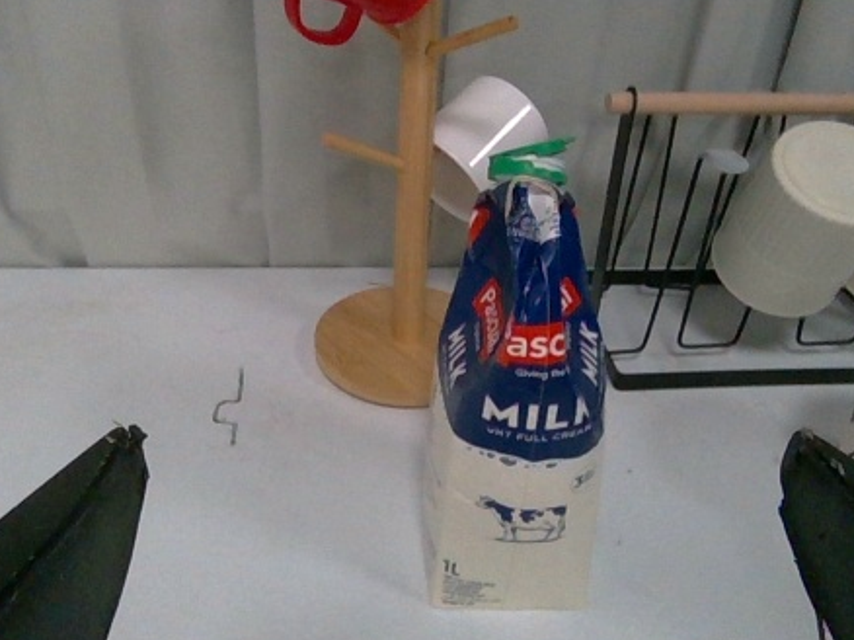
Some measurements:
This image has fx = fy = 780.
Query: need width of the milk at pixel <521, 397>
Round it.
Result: 7 centimetres
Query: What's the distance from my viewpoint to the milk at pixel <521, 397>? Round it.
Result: 28 centimetres
